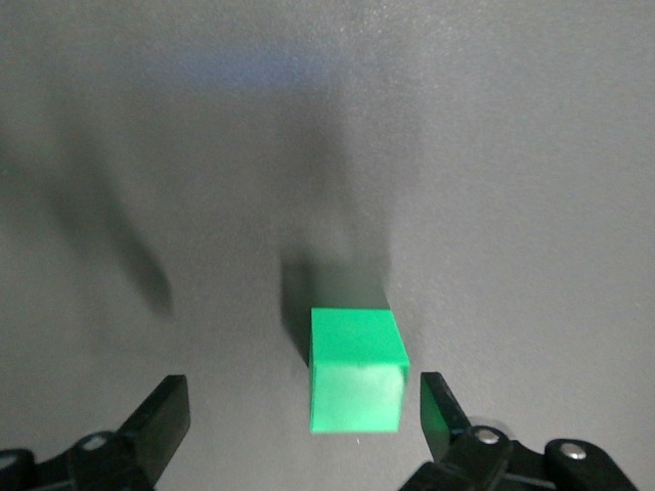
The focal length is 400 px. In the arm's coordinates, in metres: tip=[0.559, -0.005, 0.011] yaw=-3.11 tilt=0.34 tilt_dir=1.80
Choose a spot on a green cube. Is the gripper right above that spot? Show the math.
Green cube: at (353, 373)
Going straight down, the gripper lands at: (305, 399)
Offset right in the picture: about 0.018 m
Offset up in the picture: about 0.025 m
Picture right, in the arm's axes = (cos(yaw), sin(yaw)) = (cos(-3.11), sin(-3.11)) = (-1.000, -0.032)
Picture up, in the arm's axes = (-sin(yaw), cos(yaw)) = (0.032, -1.000)
Move = offset right * picture right + offset up * picture up = 0.018 * (-1.000, -0.032) + 0.025 * (0.032, -1.000) = (-0.017, -0.026) m
New position = tip + move = (0.559, -0.005) + (-0.017, -0.026) = (0.542, -0.031) m
Length of the move = sqrt((-0.017)^2 + (-0.026)^2) = 0.031 m
Lined up (within 0.02 m)? 0.031 >= 0.02, so no
